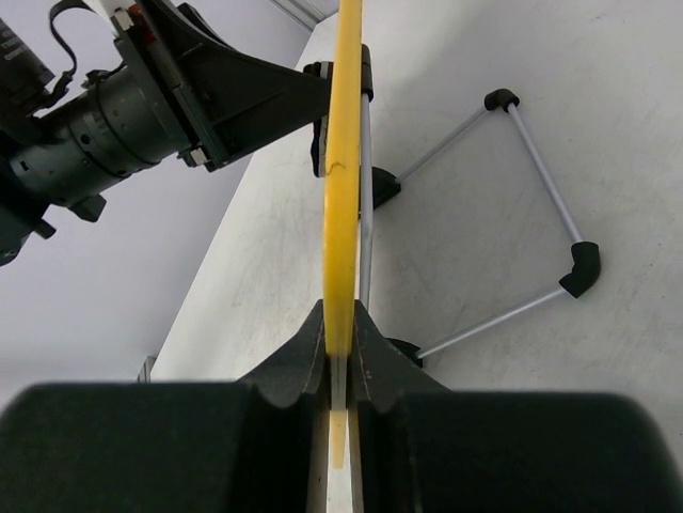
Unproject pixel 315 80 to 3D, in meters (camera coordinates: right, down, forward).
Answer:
(-0.016, -0.109, 0.249)

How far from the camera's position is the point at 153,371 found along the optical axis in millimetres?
767

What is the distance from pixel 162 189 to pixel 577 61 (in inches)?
26.60

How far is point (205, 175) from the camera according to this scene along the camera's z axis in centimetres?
76.2

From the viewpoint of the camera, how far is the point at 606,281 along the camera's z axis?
0.18 m

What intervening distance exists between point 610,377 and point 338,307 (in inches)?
5.48

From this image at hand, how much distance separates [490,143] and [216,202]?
614 mm

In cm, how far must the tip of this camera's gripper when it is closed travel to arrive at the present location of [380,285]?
16.4

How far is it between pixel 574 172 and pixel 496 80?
0.11m

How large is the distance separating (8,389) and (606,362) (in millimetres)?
905

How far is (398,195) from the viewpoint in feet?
1.10

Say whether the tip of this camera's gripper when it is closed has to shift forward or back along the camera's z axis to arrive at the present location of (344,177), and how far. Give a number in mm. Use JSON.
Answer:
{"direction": "back", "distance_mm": 68}

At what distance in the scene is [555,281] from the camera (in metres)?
0.20

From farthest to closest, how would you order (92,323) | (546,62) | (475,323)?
(92,323) → (546,62) → (475,323)

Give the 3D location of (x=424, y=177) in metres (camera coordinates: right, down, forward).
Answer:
(0.062, -0.064, 0.315)

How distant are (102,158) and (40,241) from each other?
1.776ft

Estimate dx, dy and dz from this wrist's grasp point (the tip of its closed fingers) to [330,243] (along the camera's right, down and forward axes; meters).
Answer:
(-0.001, -0.021, -0.067)

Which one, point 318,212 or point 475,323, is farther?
point 318,212

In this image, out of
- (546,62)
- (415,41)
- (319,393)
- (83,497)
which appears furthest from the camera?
(415,41)

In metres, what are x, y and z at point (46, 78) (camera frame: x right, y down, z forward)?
(-0.171, -0.106, 0.238)

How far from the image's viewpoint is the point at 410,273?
0.29 metres

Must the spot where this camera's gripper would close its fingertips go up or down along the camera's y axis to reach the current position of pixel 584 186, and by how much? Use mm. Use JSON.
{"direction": "up", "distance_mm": 55}

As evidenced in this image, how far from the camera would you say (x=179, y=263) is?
2.581 ft

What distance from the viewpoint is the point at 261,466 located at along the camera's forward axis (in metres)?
0.04

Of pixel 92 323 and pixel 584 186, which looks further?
pixel 92 323

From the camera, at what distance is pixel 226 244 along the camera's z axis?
672 mm

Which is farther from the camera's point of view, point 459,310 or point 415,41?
point 415,41
